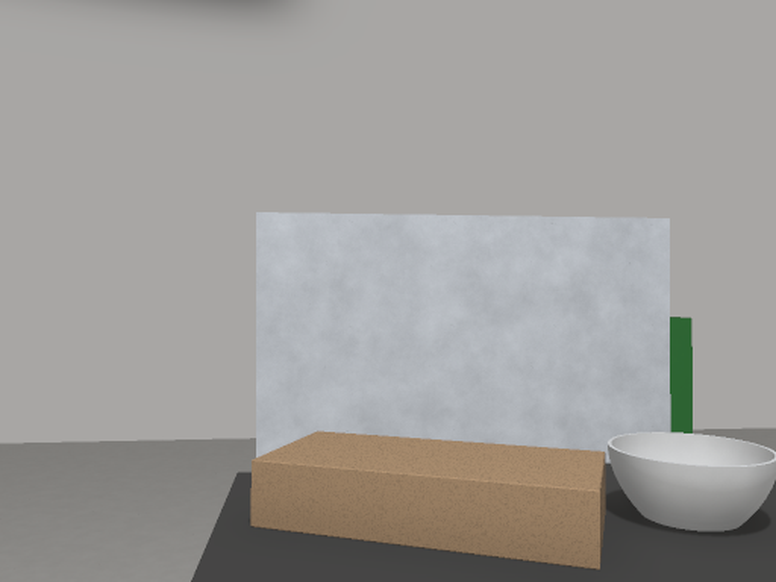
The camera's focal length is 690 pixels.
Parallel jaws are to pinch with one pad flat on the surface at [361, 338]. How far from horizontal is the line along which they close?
0 degrees
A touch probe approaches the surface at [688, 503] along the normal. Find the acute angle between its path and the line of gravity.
63 degrees
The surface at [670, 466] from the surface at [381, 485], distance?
203 mm
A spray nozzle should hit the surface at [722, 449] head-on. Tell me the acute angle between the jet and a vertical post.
81 degrees
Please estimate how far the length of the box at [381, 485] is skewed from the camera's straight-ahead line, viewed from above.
71 degrees
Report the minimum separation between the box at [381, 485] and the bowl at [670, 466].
5 mm
